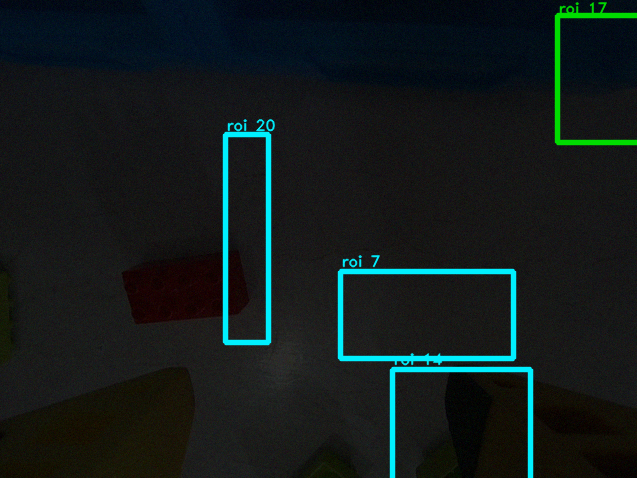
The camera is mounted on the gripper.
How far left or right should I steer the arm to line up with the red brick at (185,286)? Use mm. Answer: left: 70
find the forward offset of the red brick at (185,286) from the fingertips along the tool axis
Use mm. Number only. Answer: 106
